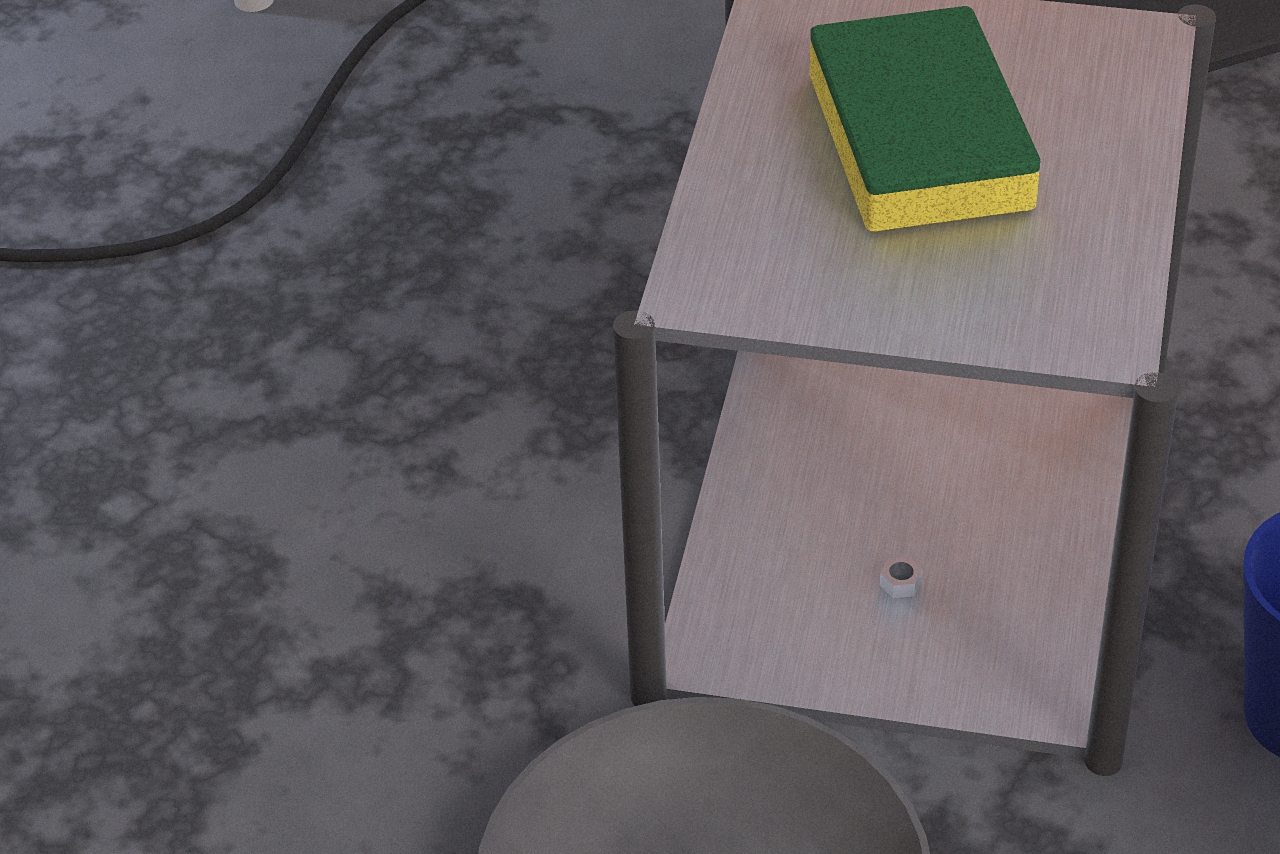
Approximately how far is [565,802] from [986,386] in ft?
1.030

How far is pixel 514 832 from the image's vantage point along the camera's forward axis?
3.573 feet

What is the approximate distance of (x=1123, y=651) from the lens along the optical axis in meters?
1.078

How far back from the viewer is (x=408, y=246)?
4.536ft

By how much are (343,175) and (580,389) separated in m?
0.206

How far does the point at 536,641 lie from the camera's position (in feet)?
3.914

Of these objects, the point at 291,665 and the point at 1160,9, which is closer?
the point at 291,665

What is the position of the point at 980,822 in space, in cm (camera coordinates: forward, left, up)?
(111.7, -13.8, -16.0)

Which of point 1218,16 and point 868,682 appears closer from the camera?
point 868,682

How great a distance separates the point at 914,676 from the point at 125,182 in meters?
0.517

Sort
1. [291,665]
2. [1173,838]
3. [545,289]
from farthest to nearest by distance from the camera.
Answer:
[545,289]
[291,665]
[1173,838]

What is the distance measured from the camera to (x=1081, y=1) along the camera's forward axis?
4.913ft

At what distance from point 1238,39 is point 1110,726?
503 mm

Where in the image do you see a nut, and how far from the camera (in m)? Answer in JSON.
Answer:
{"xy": [903, 569], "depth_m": 1.203}

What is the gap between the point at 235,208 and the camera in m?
1.398

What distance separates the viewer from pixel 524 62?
4.884ft

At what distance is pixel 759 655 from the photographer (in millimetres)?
1175

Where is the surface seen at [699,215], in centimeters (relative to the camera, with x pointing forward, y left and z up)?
(106.3, -2.3, 8.2)
